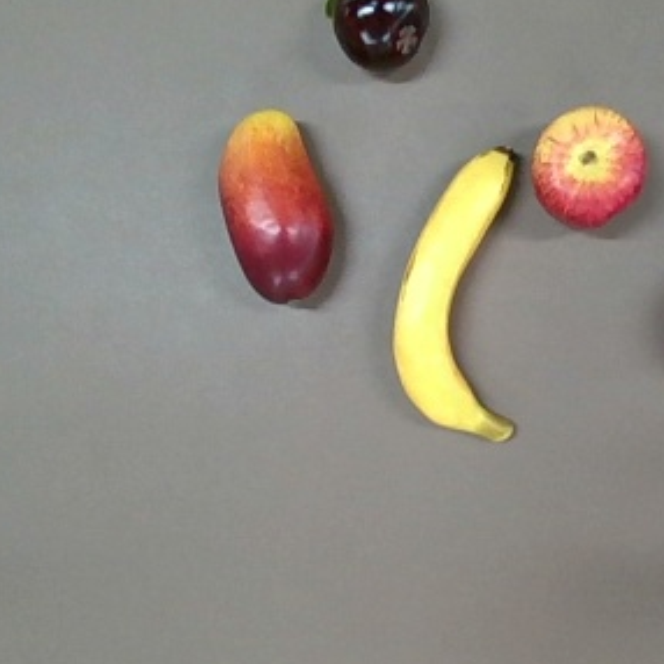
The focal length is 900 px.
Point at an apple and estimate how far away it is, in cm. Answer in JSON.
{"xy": [588, 168], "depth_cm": 54.0}
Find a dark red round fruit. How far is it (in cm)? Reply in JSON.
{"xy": [381, 12], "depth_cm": 54.7}
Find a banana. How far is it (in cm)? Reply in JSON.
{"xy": [474, 196], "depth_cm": 57.2}
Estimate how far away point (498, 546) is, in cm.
64.7
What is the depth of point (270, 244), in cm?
56.9
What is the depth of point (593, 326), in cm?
61.7
